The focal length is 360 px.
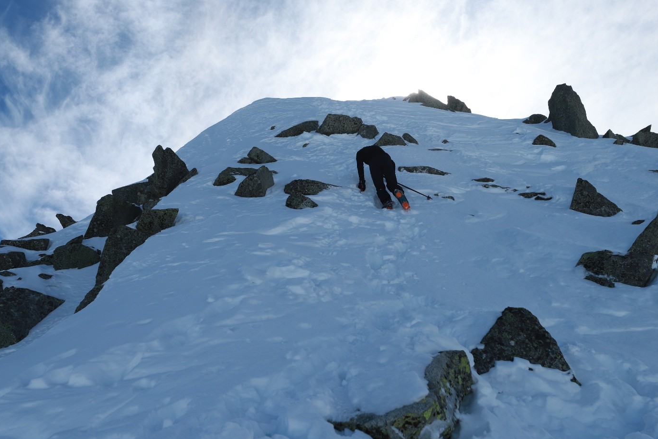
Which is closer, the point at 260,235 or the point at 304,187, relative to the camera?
the point at 260,235

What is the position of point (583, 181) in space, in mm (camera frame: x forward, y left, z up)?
(9142, -6518, 991)

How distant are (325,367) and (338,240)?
4.38 m

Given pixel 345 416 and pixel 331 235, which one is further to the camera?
pixel 331 235

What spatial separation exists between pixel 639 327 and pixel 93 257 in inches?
536

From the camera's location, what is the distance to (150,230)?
33.5 feet

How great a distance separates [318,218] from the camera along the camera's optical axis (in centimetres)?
936

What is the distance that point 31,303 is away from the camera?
8594 mm

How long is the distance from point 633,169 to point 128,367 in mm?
15997

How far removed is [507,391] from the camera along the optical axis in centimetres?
377

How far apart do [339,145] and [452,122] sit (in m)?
8.34

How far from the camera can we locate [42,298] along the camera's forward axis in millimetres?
8945

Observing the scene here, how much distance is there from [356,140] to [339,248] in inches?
427

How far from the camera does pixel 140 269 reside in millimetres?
7648

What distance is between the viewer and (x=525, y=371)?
13.1 feet

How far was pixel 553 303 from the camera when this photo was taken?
551cm

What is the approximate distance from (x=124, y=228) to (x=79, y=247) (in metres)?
2.61

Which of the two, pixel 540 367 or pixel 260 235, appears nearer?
pixel 540 367

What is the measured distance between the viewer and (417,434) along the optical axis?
9.87ft

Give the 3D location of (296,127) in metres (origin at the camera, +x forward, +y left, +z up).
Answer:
(19.79, 1.77, 5.04)

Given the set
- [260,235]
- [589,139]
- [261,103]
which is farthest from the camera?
[261,103]

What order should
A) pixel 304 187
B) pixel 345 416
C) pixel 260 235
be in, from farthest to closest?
pixel 304 187 > pixel 260 235 > pixel 345 416

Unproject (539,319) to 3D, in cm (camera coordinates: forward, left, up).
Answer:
(516, -303, -143)
